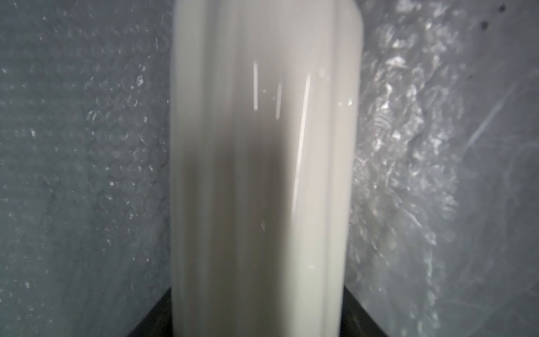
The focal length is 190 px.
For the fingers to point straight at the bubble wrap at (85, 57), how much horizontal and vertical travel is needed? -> Translate 0.103 m left and 0.093 m up.
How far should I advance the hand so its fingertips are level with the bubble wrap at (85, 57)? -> Around 0.064 m forward.
